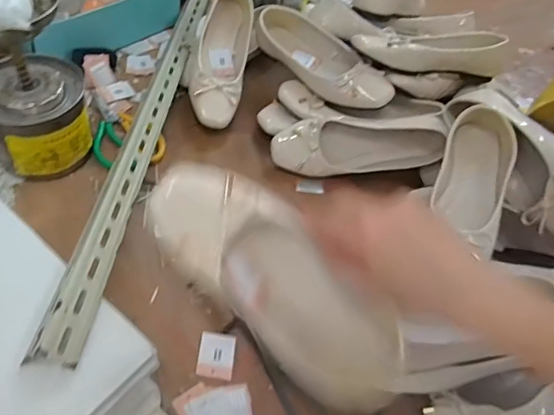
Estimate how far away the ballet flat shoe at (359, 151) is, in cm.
69.8
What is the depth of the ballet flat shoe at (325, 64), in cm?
73.0
